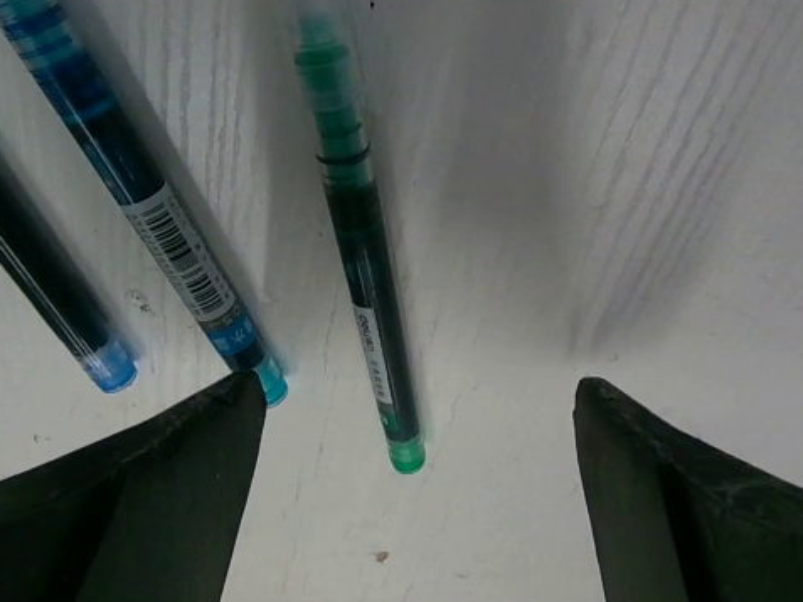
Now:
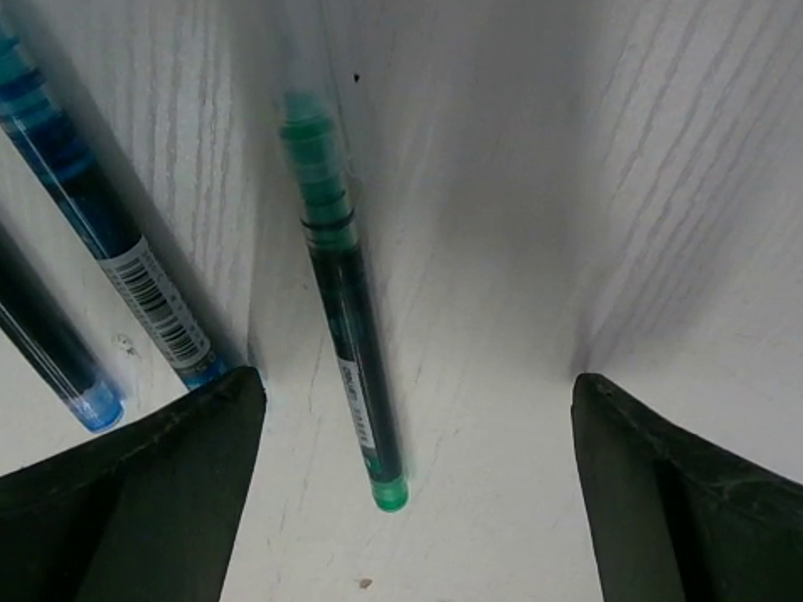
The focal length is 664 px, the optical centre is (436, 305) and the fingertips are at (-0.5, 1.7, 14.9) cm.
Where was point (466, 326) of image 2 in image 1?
[482, 274]
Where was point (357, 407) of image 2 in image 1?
[375, 359]
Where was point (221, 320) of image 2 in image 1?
[240, 271]
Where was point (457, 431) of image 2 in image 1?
[474, 387]
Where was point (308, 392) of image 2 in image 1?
[324, 349]
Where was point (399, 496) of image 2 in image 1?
[416, 458]
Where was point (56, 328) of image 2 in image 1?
[69, 283]
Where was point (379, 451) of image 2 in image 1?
[396, 407]
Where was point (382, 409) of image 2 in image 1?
[400, 363]
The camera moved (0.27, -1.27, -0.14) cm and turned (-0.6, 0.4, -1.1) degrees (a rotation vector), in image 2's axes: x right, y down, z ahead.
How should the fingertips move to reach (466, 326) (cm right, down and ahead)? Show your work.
Same point in image 1: (482, 274)
Lens distortion: small
Corrected for the turn = (482, 274) rotated by (0.6, -0.4, 1.1) degrees = (478, 268)
Disparity in y = 268 - 326 = -58 px
Pixels from centre = 268 - 305 = -37 px
Depth = (focal length * move down - pixels from centre * move ahead) / disparity = (664 * (-1.27) - (-37) * (-0.14)) / (-58) = (-843.28 - 5.18) / (-58) = -848.46 / (-58) = 14.6 cm
Right of the camera = (x - centre x) * depth / focal length = (466 - 436) * 14.6 / 664 = 0.7 cm
Down from the camera = (y - centre y) * depth / focal length = (326 - 305) * 14.6 / 664 = 0.5 cm
Offset = (right, down, depth) - fingertips = (0.7, 0.5, 14.6) - (-0.5, 1.7, 14.9) = (1.2, -1.2, -0.3) cm
Between the fingers? maybe
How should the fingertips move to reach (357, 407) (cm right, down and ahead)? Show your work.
Same point in image 1: (375, 359)
Lens distortion: small
Corrected for the turn = (375, 359) rotated by (0.6, -0.4, 1.1) degrees = (369, 351)
Disparity in y = 351 - 407 = -56 px
Pixels from centre = 351 - 305 = 46 px
Depth = (focal length * move down - pixels from centre * move ahead) / disparity = (664 * (-1.27) - 46 * (-0.14)) / (-56) = (-843.28 - (-6.44)) / (-56) = -836.84 / (-56) = 14.9 cm
Right of the camera = (x - centre x) * depth / focal length = (357 - 436) * 14.9 / 664 = -1.8 cm
Down from the camera = (y - centre y) * depth / focal length = (407 - 305) * 14.9 / 664 = 2.3 cm
Offset = (right, down, depth) - fingertips = (-1.8, 2.3, 14.9) - (-0.5, 1.7, 14.9) = (-1.3, 0.6, 0.0) cm
Between the fingers? yes
